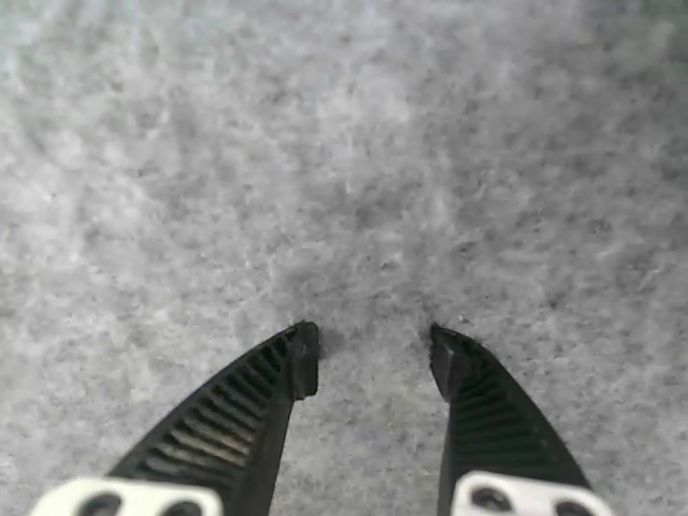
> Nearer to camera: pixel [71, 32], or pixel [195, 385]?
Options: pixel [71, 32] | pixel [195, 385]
pixel [71, 32]
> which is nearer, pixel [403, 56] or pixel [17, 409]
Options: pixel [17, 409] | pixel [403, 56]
pixel [403, 56]
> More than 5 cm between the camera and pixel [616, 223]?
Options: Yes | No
Yes
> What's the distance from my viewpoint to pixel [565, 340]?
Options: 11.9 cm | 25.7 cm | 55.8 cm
11.9 cm
